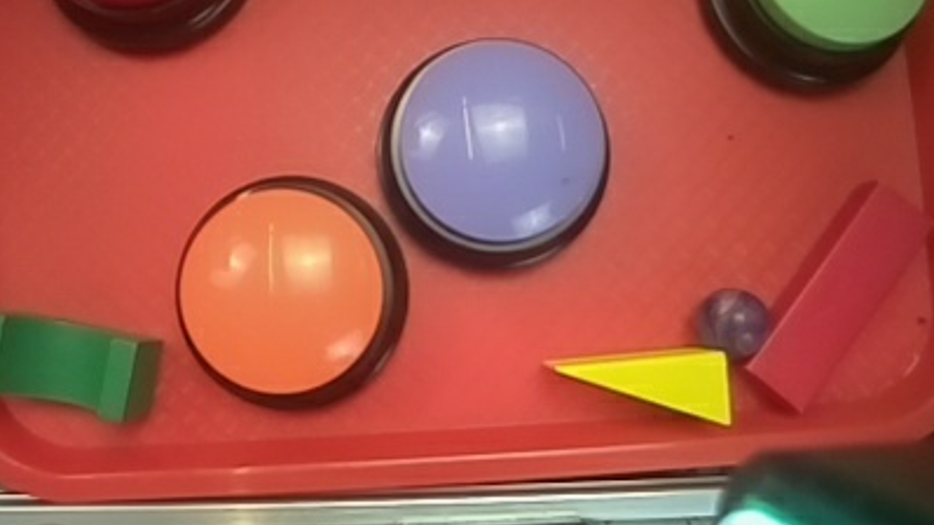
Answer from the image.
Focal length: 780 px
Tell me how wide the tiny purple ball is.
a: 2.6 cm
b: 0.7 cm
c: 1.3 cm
a
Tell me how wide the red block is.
3.2 cm.
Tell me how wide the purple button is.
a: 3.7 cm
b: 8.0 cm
b
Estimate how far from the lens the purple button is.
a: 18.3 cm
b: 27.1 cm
b
